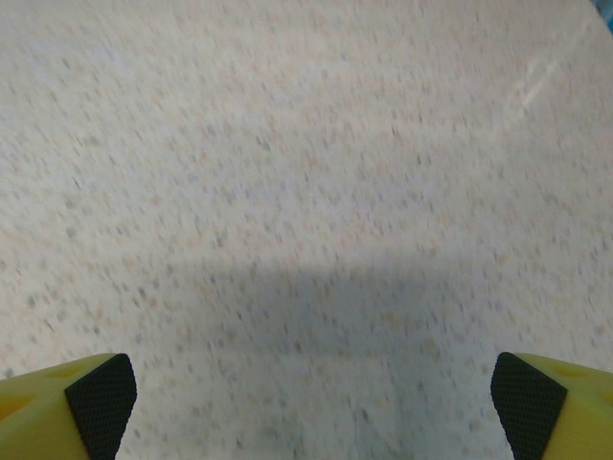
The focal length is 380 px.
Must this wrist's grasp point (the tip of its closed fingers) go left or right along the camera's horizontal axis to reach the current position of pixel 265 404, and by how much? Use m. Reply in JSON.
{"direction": "left", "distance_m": 0.019}

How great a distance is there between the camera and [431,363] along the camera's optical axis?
0.569 ft

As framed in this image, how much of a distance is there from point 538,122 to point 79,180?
30.0 cm

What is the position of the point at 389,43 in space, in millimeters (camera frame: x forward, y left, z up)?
(292, -64, 149)

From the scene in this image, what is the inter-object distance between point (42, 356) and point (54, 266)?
0.139ft

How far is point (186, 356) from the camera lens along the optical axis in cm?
16.4

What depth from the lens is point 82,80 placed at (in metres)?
0.240

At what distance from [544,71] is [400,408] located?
28.6cm

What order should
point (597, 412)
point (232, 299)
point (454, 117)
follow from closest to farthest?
point (597, 412)
point (232, 299)
point (454, 117)

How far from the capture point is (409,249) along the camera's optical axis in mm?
202

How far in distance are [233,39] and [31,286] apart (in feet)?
0.688

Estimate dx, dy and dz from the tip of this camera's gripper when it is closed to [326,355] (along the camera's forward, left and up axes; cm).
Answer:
(7.8, -0.7, -2.1)

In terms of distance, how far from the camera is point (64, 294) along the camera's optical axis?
0.172 metres

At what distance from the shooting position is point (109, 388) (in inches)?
3.25

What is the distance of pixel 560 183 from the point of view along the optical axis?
0.779 feet

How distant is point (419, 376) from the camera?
6.70 inches

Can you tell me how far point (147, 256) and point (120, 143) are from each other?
0.256 ft

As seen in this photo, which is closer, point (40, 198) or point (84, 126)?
point (40, 198)

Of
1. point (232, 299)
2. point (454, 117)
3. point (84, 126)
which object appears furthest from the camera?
point (454, 117)

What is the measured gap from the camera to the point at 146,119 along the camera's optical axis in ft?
0.751

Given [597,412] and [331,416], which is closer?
[597,412]

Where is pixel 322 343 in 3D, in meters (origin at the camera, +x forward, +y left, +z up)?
(0.173, -0.007, -0.051)

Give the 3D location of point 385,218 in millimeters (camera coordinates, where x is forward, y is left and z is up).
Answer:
(210, -43, 8)

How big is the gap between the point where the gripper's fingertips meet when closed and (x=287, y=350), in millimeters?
80

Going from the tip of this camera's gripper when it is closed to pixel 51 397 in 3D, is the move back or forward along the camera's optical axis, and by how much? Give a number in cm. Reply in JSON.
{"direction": "back", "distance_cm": 2.5}

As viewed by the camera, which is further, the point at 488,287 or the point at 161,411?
the point at 488,287

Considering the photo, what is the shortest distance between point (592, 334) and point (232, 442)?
182 mm
